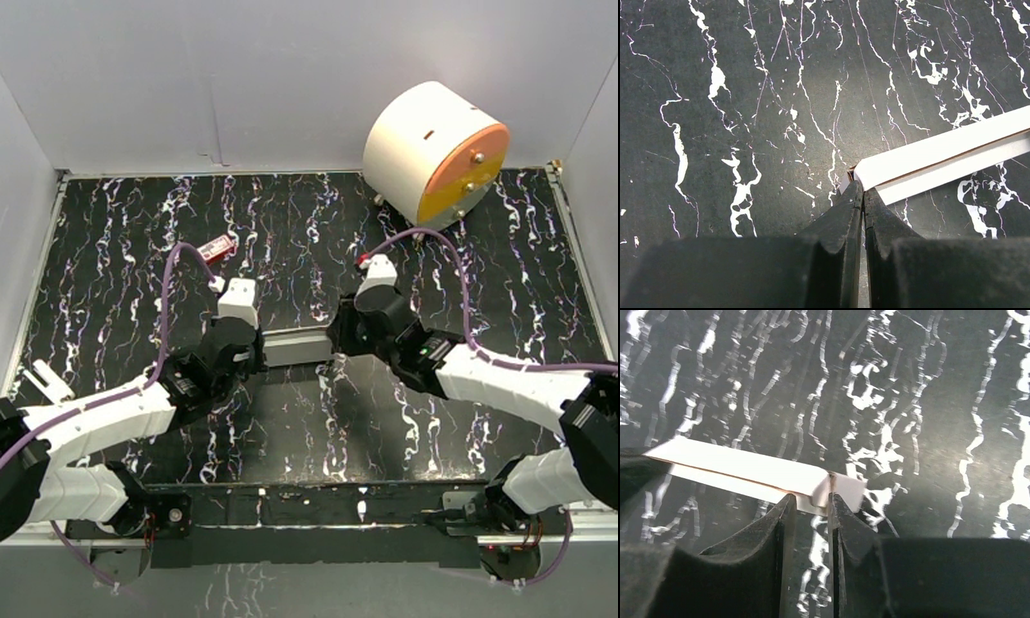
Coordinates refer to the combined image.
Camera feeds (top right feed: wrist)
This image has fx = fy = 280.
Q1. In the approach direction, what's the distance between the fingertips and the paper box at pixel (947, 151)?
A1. Approx. 1.7 centimeters.

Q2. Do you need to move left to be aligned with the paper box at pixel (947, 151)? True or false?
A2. False.

